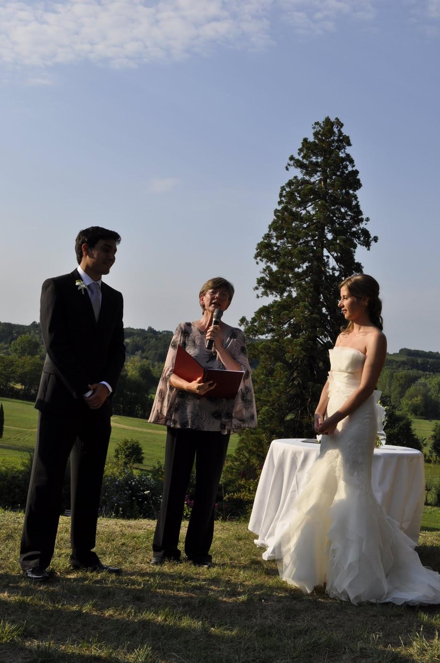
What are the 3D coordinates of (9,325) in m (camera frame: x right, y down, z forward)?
(-25.77, -0.79, 75.56)

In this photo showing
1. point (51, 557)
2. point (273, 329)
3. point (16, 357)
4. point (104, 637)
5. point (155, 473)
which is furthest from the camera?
point (16, 357)

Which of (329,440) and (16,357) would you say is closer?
(329,440)

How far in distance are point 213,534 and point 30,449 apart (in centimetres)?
3541

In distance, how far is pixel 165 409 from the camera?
16.4 feet

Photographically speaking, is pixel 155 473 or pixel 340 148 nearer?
pixel 155 473

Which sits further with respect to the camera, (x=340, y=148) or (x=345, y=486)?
(x=340, y=148)

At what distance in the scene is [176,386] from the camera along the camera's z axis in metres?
4.96

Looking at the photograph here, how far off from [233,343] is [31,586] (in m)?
2.35

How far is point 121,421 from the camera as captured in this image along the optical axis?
47656mm

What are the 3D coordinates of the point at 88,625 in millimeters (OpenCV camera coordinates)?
(-743, 1665, 3490)

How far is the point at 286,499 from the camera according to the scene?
6.17m

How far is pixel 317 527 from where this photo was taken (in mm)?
4598

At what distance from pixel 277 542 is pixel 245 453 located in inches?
525

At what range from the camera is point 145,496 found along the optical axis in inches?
484

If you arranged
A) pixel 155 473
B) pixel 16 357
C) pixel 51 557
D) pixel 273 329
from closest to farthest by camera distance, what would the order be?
pixel 51 557 < pixel 155 473 < pixel 273 329 < pixel 16 357

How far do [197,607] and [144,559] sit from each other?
128cm

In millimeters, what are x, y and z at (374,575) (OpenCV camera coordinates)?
(1101, 1733, 4387)

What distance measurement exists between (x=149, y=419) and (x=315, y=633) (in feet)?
6.79

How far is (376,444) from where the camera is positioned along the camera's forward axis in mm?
6508

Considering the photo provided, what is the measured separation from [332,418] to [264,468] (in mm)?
2176

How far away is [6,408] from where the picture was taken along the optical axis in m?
47.9

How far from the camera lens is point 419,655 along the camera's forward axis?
10.8 feet
